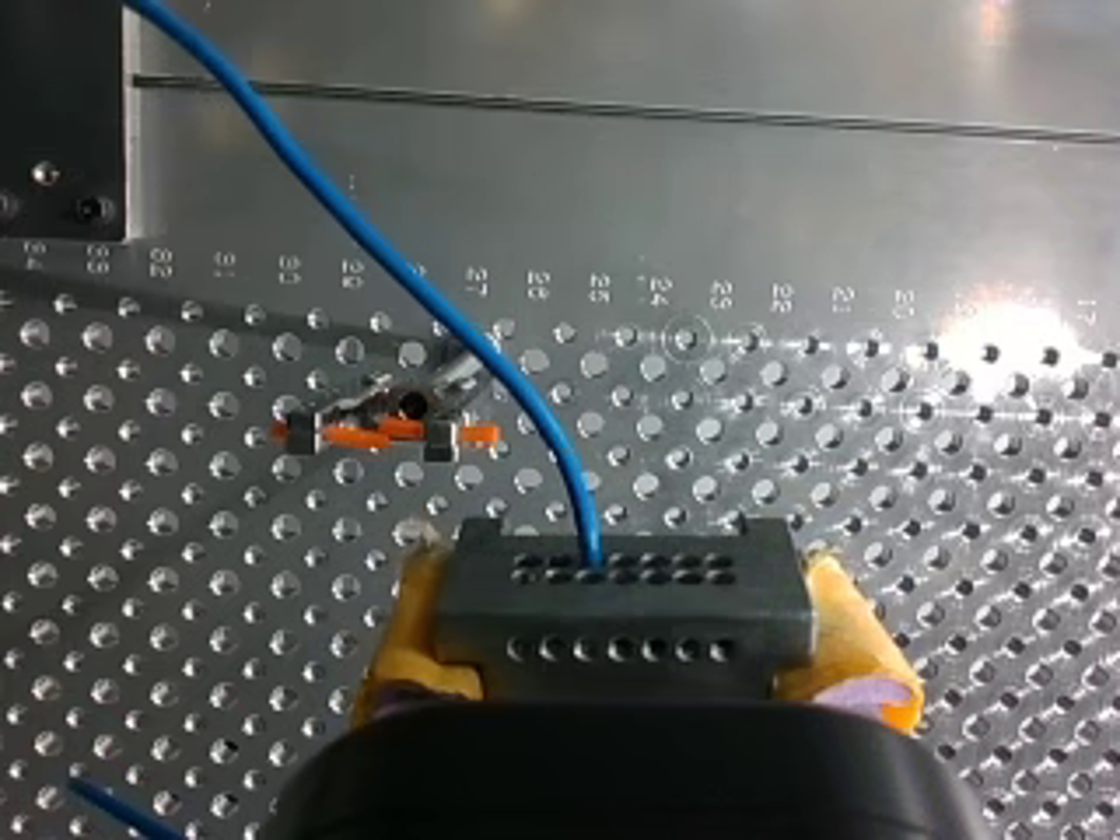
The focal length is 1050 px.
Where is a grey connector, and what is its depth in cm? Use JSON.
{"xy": [624, 596], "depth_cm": 11.8}
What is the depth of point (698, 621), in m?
0.115
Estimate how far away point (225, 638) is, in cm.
36.0
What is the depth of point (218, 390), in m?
0.344
